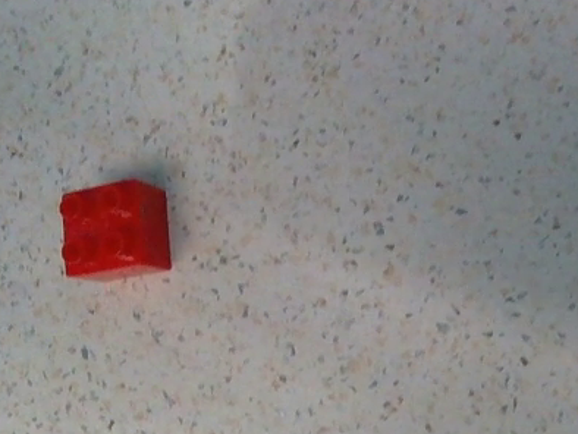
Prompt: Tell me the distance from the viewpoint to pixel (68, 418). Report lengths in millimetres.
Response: 224 mm.

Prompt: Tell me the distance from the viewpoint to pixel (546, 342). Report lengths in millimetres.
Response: 170 mm.

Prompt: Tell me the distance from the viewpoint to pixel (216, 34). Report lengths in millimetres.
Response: 233 mm.

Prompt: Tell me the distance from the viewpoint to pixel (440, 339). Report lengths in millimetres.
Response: 182 mm.

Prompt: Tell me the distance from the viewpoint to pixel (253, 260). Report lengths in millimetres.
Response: 210 mm.

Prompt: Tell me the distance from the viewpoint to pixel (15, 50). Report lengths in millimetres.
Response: 267 mm.

